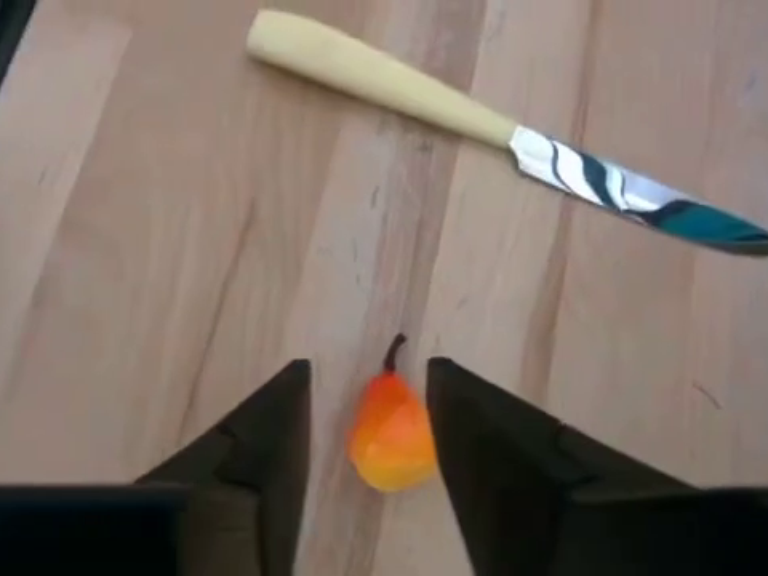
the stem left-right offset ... right: 2 cm
